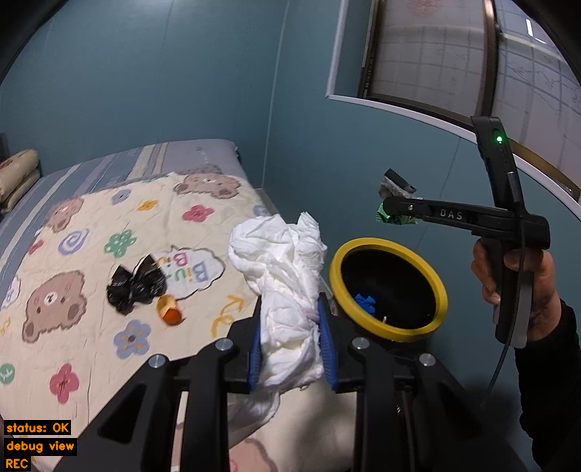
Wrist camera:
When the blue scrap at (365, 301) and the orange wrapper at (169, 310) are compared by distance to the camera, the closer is the orange wrapper.
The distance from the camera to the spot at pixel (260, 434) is 0.200 meters.
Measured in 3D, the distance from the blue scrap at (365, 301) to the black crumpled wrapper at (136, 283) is 0.566 meters.
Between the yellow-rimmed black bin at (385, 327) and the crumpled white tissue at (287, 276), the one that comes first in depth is the crumpled white tissue.
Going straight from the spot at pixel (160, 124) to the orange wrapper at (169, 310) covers 1.583 meters.
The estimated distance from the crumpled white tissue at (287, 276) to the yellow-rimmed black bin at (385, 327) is 0.286 meters.
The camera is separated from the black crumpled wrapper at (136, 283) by 0.337 meters.
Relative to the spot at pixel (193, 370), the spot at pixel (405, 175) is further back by 0.525 meters.
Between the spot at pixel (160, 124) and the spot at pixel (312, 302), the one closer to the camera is the spot at pixel (312, 302).
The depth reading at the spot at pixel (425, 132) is 0.480 meters.
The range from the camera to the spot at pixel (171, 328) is 0.314 meters.
